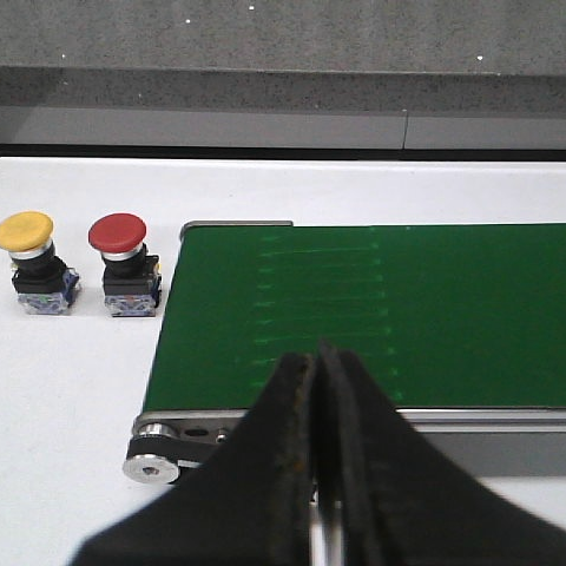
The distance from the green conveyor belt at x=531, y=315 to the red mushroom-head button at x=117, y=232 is 27 cm.
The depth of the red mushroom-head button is 40 cm.
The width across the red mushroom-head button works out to 4 cm.
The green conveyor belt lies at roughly 35 cm from the camera.
